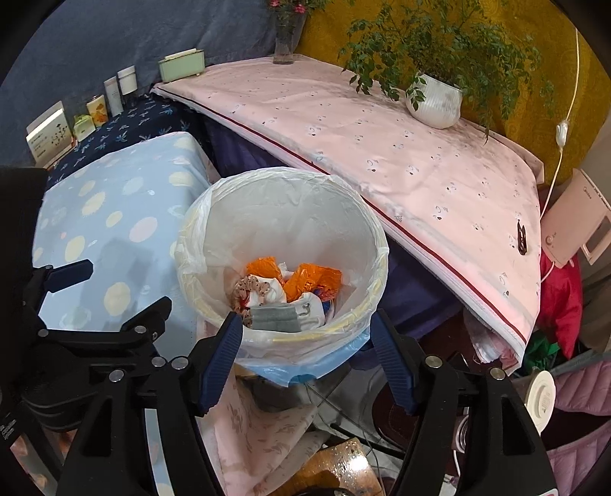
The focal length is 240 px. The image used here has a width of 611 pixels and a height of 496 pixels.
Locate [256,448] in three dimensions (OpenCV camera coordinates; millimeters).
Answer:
(-63, 238, 216)

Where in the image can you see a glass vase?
(285, 42)

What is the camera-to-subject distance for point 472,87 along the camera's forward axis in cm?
29.7

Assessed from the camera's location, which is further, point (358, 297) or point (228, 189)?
point (228, 189)

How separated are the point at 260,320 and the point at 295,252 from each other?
0.513 ft

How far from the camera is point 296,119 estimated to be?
0.394 meters

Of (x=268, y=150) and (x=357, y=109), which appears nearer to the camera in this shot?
(x=268, y=150)

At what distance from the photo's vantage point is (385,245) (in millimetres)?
268

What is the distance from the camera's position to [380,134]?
0.413m

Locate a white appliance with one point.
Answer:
(577, 225)

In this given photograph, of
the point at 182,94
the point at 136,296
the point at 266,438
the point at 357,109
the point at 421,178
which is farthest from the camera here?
the point at 182,94

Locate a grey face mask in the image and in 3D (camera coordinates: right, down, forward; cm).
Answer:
(275, 316), at (-4.6, 8.6, 33.0)

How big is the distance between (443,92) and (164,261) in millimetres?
665

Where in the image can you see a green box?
(181,65)

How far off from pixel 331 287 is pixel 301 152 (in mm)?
230

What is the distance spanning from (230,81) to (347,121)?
47.9 cm

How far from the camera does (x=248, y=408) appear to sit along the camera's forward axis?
1.072ft

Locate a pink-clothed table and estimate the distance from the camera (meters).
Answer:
(382, 144), 0.385 meters

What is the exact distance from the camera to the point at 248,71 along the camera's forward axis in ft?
2.242

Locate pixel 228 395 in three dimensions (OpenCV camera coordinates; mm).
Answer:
(-82, 145, 207)

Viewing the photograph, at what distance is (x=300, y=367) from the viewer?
0.264 m

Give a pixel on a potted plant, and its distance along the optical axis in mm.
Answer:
(435, 99), 424 mm

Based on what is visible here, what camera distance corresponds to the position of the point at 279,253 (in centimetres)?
44.3
